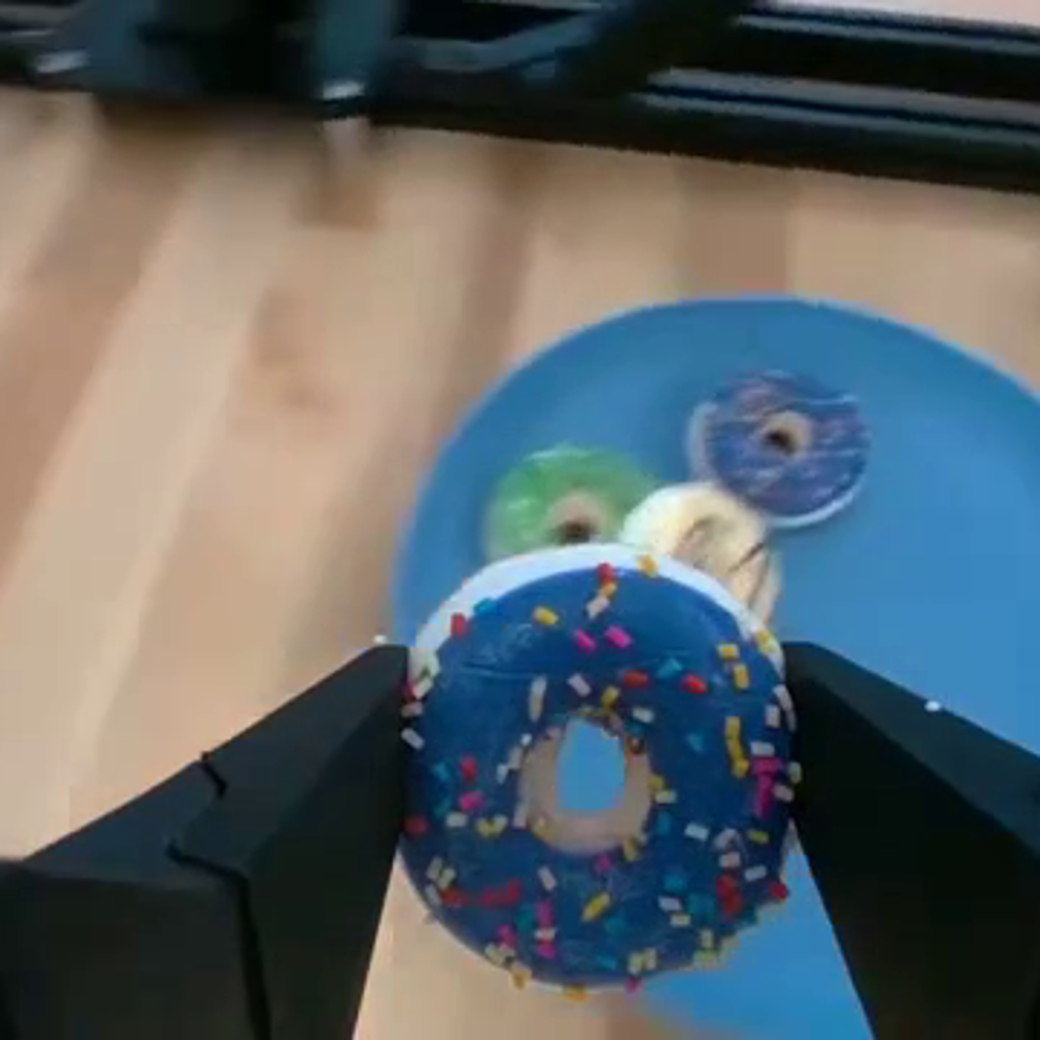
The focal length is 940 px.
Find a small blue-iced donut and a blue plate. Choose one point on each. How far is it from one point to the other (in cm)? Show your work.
Small blue-iced donut: pixel (587, 634), depth: about 9.9 cm
Blue plate: pixel (992, 582), depth: about 25.0 cm
Offset across the image: about 12.0 cm
Depth offset = 25.0 - 9.9 = 15.1 cm
Distance = sqrt(offset across the image^2 + depth offset^2) = sqrt(12.0^2 + 15.1^2) = 19.3 cm
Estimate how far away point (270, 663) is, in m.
0.25
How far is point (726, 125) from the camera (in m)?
0.34
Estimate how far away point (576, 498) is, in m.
0.24
